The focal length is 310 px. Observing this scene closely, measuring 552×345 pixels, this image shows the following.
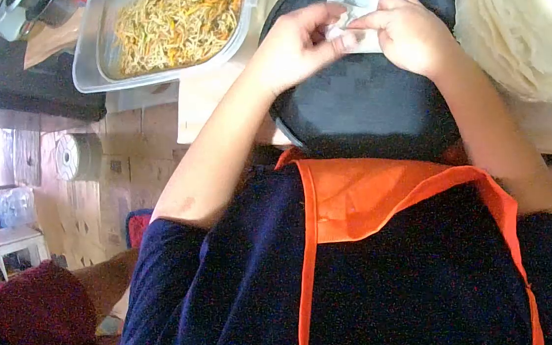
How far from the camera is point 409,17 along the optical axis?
10.23 inches

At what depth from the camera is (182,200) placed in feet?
1.030

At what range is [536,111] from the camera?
29.2 cm

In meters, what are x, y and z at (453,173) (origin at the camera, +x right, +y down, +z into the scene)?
(0.141, 0.002, 0.214)

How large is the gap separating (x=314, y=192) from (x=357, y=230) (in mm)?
57

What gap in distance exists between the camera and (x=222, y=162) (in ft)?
1.036

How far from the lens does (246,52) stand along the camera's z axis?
15.60 inches

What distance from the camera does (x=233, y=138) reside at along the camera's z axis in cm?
31.8

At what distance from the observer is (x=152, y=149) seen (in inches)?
48.11

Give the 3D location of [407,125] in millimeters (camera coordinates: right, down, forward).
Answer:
(168, -60, 361)

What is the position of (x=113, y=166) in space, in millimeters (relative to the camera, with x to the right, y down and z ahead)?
(-763, -17, 1264)

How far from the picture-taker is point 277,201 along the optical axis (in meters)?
0.328

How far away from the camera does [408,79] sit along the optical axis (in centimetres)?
34.8
